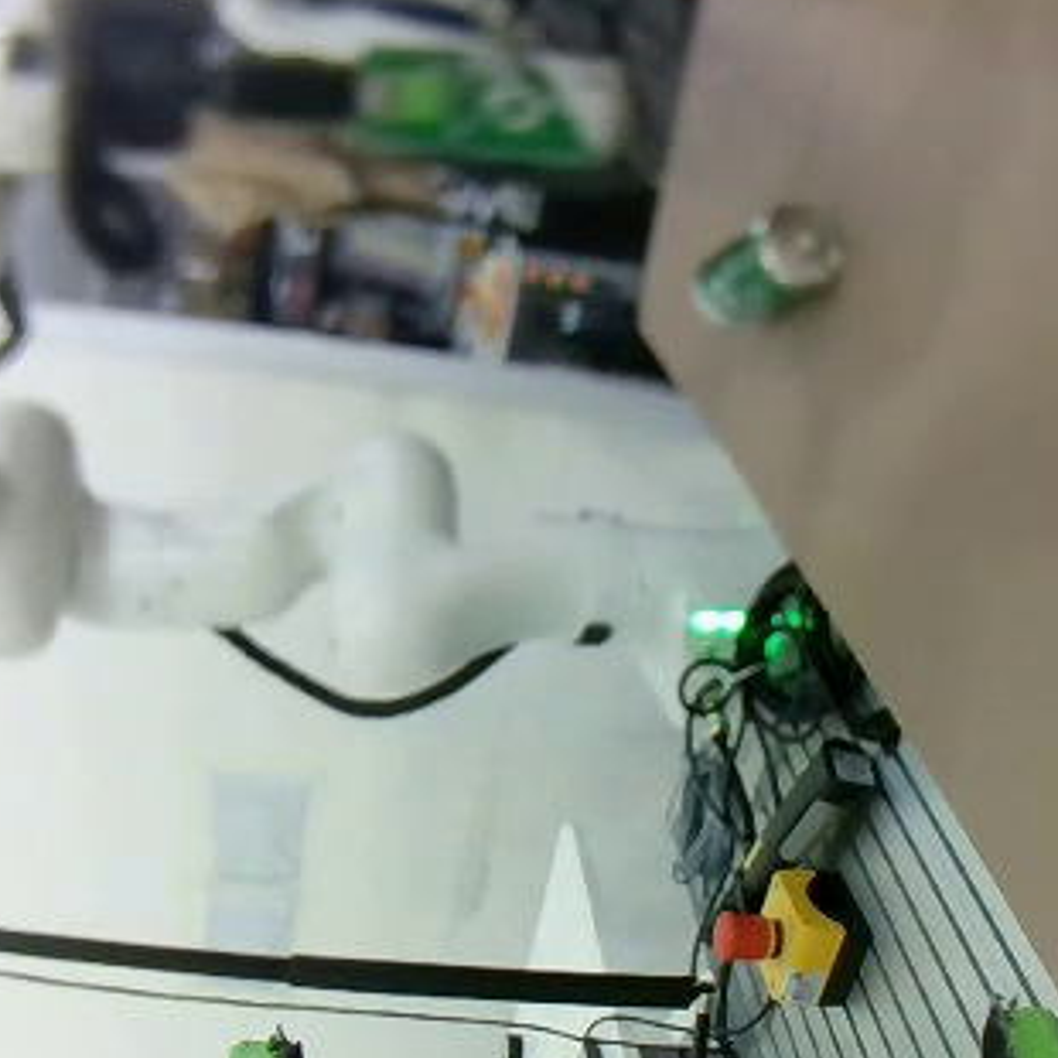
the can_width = 5 cm
